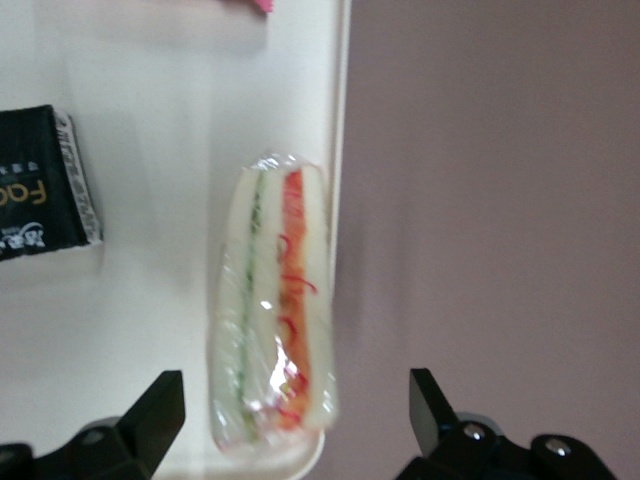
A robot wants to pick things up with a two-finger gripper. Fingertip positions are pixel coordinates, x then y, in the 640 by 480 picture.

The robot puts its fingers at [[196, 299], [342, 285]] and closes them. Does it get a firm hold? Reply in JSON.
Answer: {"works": true}

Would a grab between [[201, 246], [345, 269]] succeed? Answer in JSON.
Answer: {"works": true}

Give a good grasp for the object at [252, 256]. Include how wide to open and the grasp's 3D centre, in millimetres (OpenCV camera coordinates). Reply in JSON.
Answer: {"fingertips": [[193, 294], [346, 293]], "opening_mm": 77, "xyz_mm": [-26, 27, 195]}

